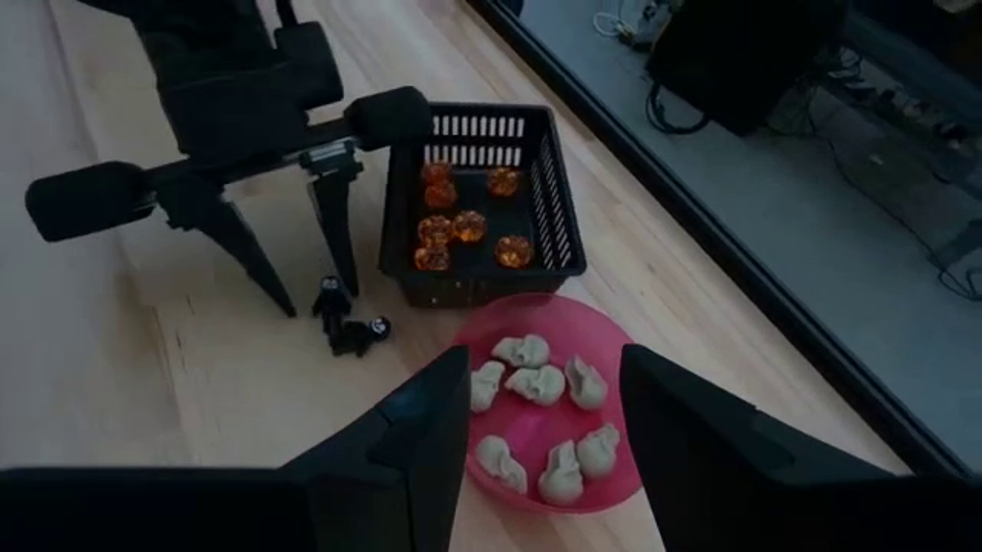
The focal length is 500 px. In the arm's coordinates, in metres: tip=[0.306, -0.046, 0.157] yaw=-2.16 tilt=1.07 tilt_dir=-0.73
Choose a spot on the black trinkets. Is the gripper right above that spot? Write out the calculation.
Black trinkets: at (352, 331)
Where the gripper would land: (430, 538)
Error right in the picture: about -0.055 m
Error up in the picture: about 0.102 m
Picture right, in the arm's axes = (cos(yaw), sin(yaw)) = (cos(-2.16), sin(-2.16)) = (-0.556, -0.831)
Picture up, in the arm's axes = (-sin(yaw), cos(yaw)) = (0.831, -0.556)
Move = error right * picture right + error up * picture up = -0.055 * (-0.556, -0.831) + 0.102 * (0.831, -0.556) = (0.115, -0.011) m
Target = tip + move = (0.306, -0.046) + (0.115, -0.011) = (0.421, -0.057) m
Distance to move = sqrt(0.115^2 + (-0.011)^2) = 0.116 m
Lined up (within 0.02 m)? 0.116 >= 0.02, so no
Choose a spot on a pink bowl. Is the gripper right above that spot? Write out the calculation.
Pink bowl: at (616, 331)
Where the gripper would land: (430, 538)
Error right in the picture: about 0.092 m
Error up in the picture: about 0.105 m
Picture right, in the arm's axes = (cos(yaw), sin(yaw)) = (cos(-2.16), sin(-2.16)) = (-0.556, -0.831)
Picture up, in the arm's axes = (-sin(yaw), cos(yaw)) = (0.831, -0.556)
Move = error right * picture right + error up * picture up = 0.092 * (-0.556, -0.831) + 0.105 * (0.831, -0.556) = (0.036, -0.135) m
Target = tip + move = (0.306, -0.046) + (0.036, -0.135) = (0.342, -0.181) m
Distance to move = sqrt(0.036^2 + (-0.135)^2) = 0.140 m
Lined up (within 0.02 m)? 0.140 >= 0.02, so no
